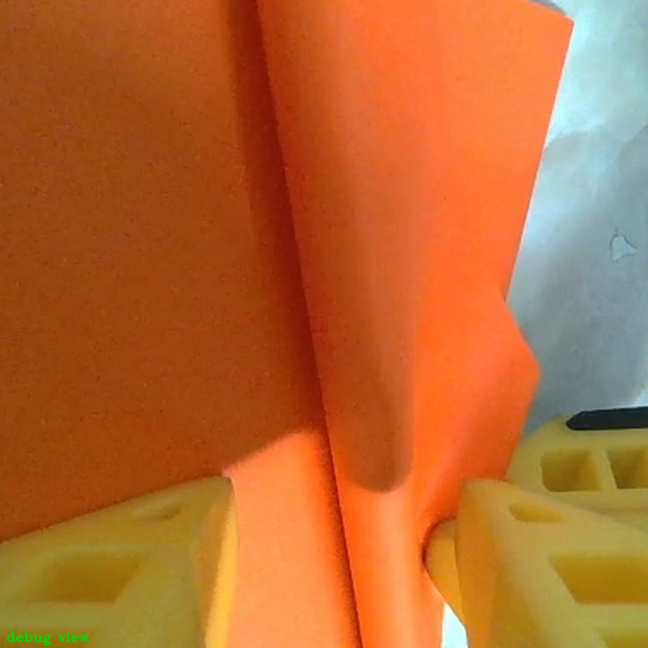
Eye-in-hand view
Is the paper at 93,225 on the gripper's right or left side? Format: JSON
{"value": "left"}
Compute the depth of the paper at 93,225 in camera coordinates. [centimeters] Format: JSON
{"value_cm": 6.8}
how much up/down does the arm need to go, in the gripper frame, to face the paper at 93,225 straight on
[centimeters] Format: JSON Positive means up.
{"up_cm": 4.5}
